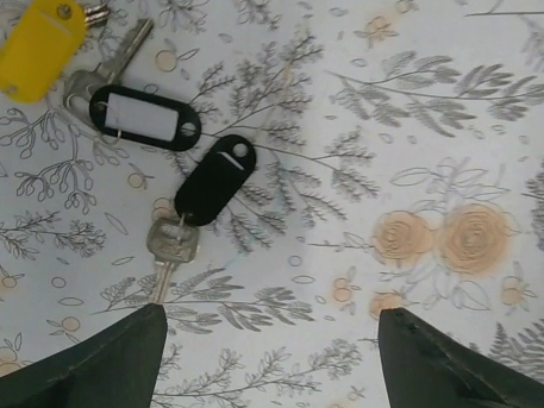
1. If a crop box centered on the black tag at (x=226, y=164) were slid until it was centered on the yellow tag at (x=49, y=32), would it slide left or right?
left
2. Seen from the camera, which direction should I sweep my arm to get from the black tag at (x=226, y=164) over to the yellow tag at (x=49, y=32): right or left?
left
3. If each object's y is its pixel distance from the top edge of the image, which is farther from zero, the black tag at (x=226, y=164) or the yellow tag at (x=49, y=32)?
the black tag
4. If a printer prints this photo starting from its bottom edge, which of the yellow tag at (x=49, y=32) or the black tag at (x=226, y=164) gets printed first?
the black tag
